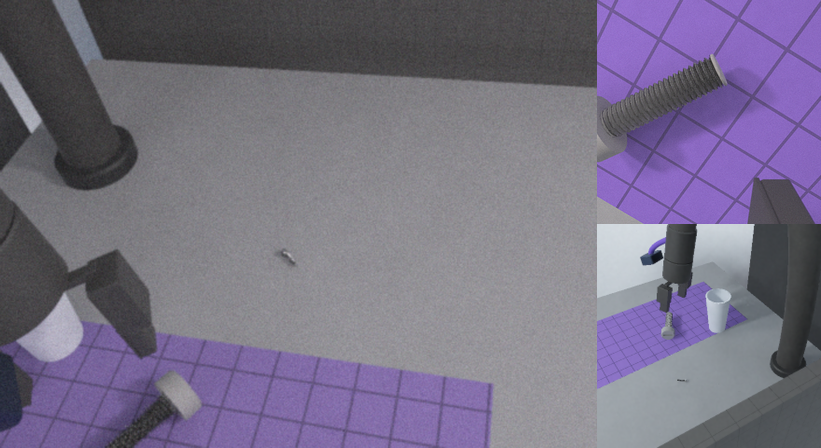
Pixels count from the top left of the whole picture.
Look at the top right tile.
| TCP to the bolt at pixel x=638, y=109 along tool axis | 68 millimetres |
